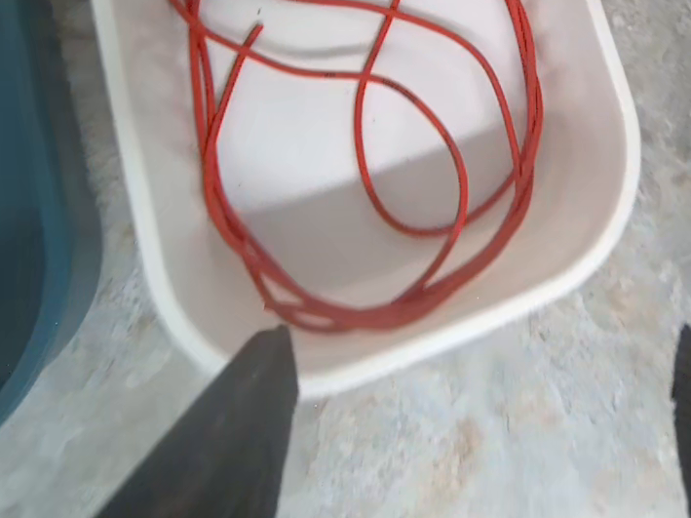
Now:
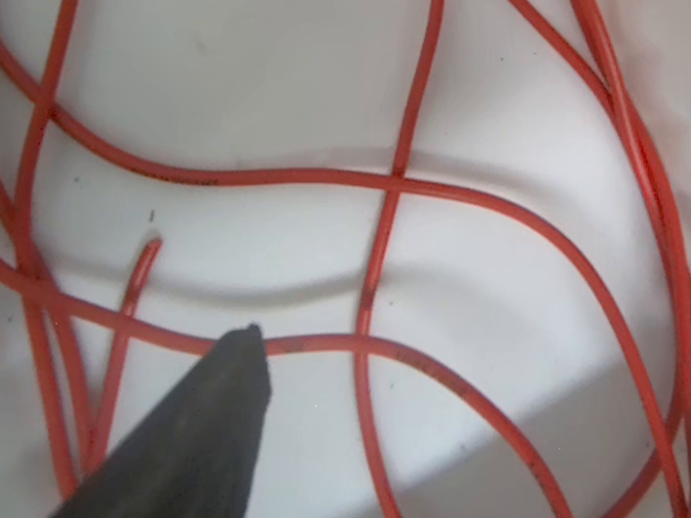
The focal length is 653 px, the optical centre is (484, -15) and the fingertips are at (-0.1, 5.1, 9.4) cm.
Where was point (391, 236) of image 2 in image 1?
[386, 36]
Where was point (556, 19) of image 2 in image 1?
out of view
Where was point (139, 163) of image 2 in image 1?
out of view
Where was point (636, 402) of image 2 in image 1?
[507, 146]
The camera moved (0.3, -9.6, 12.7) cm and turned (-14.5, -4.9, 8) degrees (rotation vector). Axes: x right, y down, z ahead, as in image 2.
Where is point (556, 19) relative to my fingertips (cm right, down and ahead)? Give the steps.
In image 1: out of view, so can't triangulate
Depth by eye ~ 15.4 cm
Right of the camera = (x - centre x) * depth / focal length = (556 - 484) * 15.4 / 653 = 1.7 cm
Down from the camera = (y - centre y) * depth / focal length = (19 - (-15)) * 15.4 / 653 = 0.8 cm
From the fingertips = (right, down, depth) - fingertips = (1.7, 0.8, 15.4) - (-0.1, 5.1, 9.4) = (1.8, -4.3, 6.0) cm
Is that point where the fingertips would close? no
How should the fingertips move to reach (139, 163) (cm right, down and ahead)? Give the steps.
In image 1: out of view, so can't triangulate
Depth by eye ~ 14.8 cm
Right of the camera ~ -7.8 cm
Down from the camera ~ 3.7 cm
From the fingertips = (right, down, depth) - fingertips = (-7.8, 3.7, 14.8) - (-0.1, 5.1, 9.4) = (-7.7, -1.4, 5.4) cm
Is that point where the fingertips would close? no
